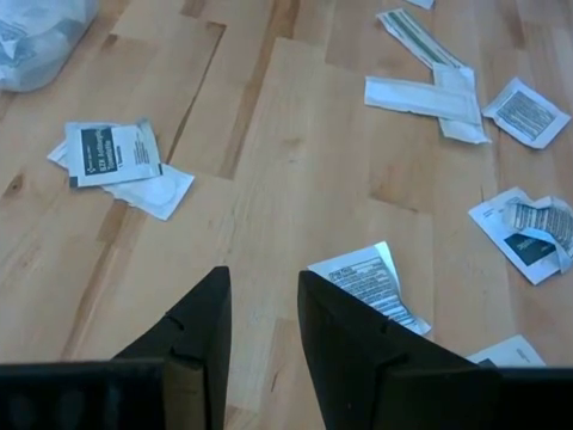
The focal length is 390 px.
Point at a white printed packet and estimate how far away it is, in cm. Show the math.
Location: (525, 115)
Edge pixels: (499, 96), (555, 137)
Span in the image = √((555 - 499)² + (137 - 96)²) = 69 px
Actual span ≈ 5.1 cm
Distance from the camera = focal length × actual span / span in the image = 390 × 5.1 / 69 = 28.8 cm
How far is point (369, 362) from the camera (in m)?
0.06
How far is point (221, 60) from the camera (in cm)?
30.6
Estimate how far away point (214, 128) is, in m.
0.27
